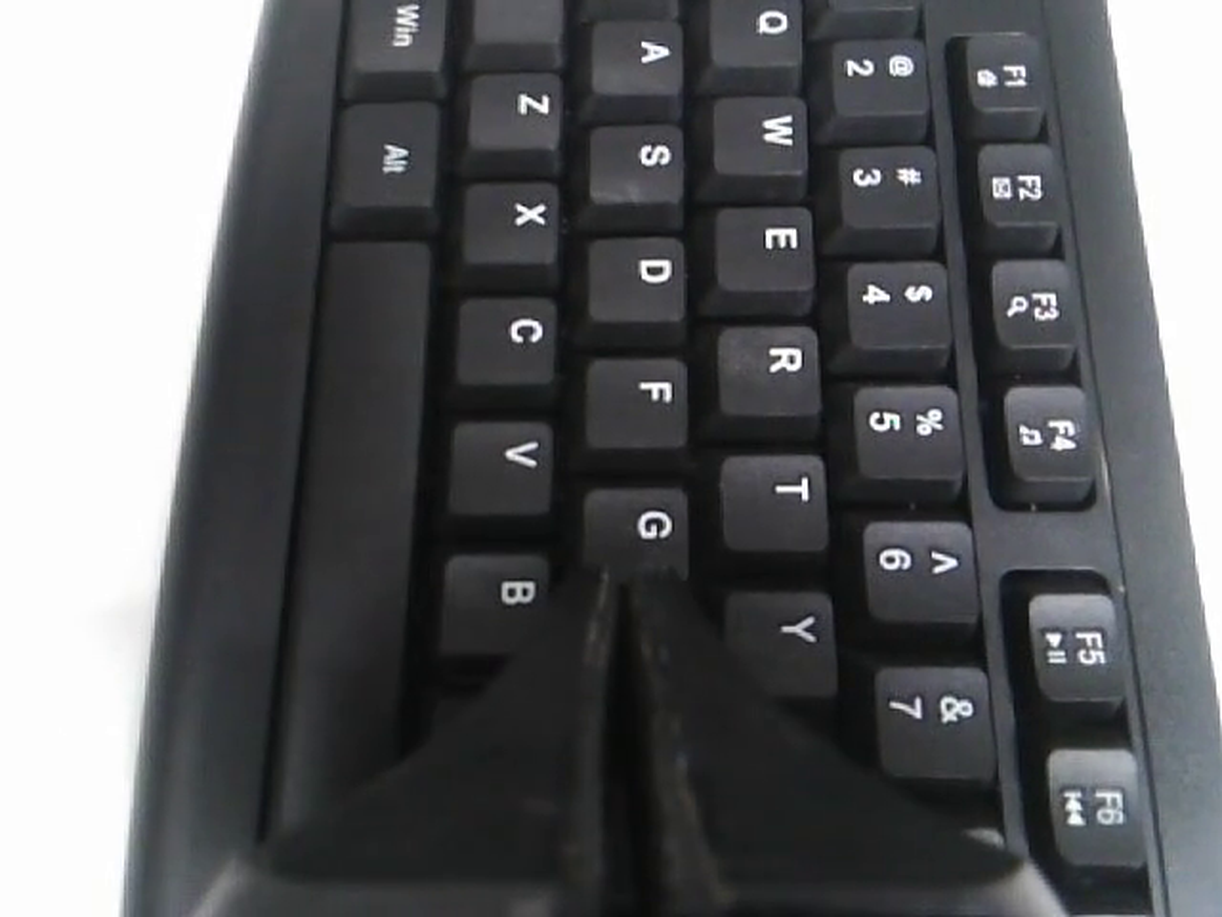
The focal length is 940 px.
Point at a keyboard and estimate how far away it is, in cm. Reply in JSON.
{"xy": [650, 287], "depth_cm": 13.8}
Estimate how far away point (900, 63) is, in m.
0.147
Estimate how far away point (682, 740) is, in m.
0.075
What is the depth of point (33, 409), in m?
0.155
